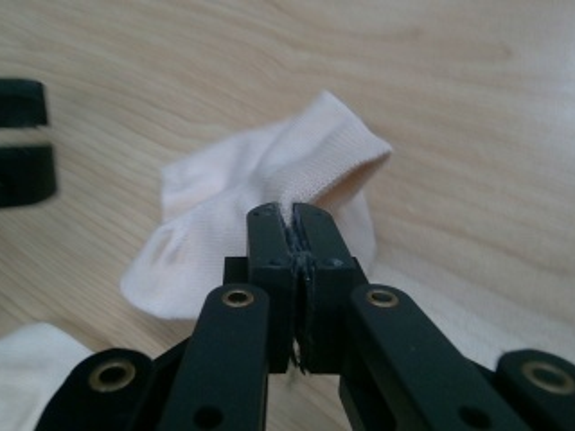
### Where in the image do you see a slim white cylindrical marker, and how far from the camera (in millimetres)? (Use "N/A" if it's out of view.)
N/A

### Where in the image do you see the crumpled sock, and how far from the camera (in millimetres)? (Use "N/A" if it's out of view.)
(270, 180), 134mm

